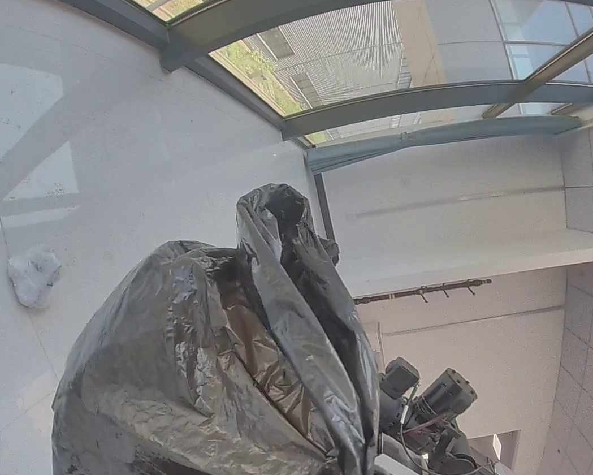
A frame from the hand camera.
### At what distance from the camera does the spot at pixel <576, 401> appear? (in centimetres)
208.0 centimetres, roughly.

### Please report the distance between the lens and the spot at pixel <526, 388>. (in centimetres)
Close to 262.9 centimetres.

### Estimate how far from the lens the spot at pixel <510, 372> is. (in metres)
About 2.680 metres.

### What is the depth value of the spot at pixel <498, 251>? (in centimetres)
The camera is 217.5 centimetres from the spot at pixel <498, 251>.

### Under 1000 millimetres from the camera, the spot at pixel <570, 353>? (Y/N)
N.

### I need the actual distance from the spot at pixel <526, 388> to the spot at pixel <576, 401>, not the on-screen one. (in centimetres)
Roughly 67.2 centimetres.

